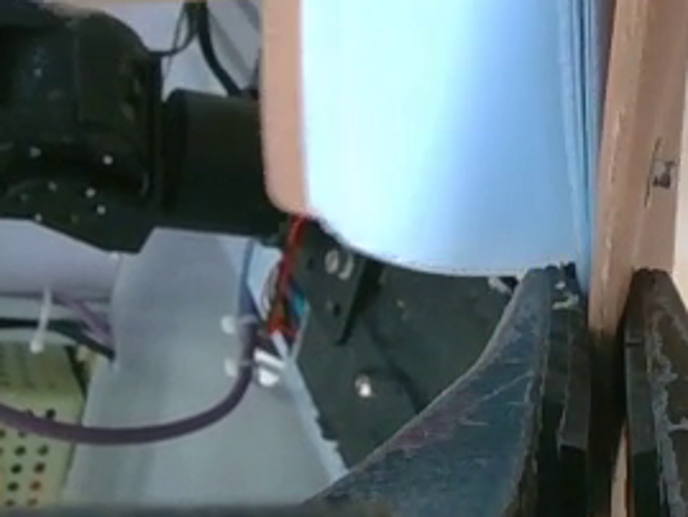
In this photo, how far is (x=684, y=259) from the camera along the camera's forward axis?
0.285 metres

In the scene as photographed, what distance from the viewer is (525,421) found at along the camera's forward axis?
93 mm

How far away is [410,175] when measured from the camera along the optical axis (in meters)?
0.192

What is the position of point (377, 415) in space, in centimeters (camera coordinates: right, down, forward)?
(1.5, 5.9, 43.6)

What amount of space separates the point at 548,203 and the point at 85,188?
311 mm

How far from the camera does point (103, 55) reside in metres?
0.478

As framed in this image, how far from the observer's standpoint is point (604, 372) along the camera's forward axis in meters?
0.123

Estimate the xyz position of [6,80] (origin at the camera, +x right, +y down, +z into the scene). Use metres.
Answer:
(-0.123, -0.069, 0.461)

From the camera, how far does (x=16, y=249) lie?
85.5 centimetres

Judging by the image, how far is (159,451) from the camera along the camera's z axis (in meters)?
0.713

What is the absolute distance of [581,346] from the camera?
0.369 feet

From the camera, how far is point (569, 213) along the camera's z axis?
184 millimetres

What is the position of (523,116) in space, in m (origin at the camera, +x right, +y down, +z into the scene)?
(0.029, -0.023, 0.177)

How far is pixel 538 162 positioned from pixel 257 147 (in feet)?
1.096
